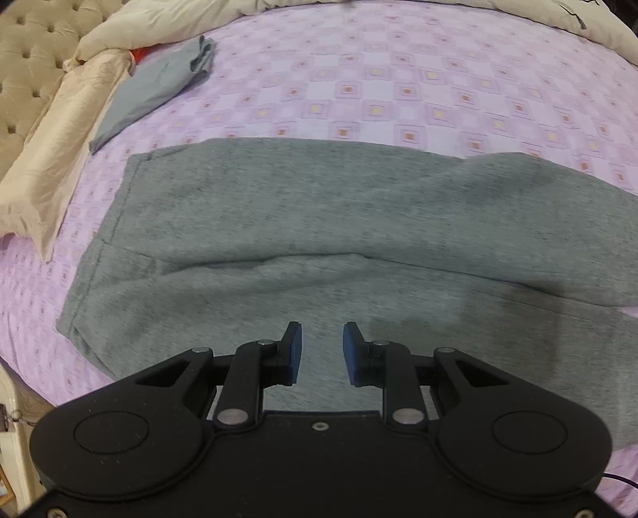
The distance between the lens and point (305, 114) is 35.0 cm.
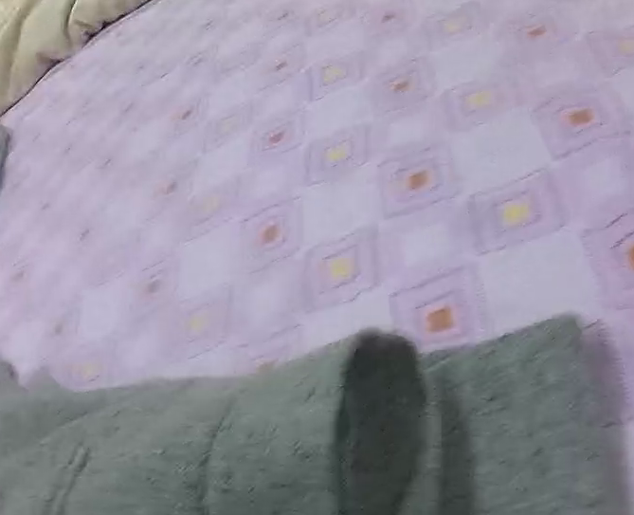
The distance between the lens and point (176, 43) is 61.7 cm.
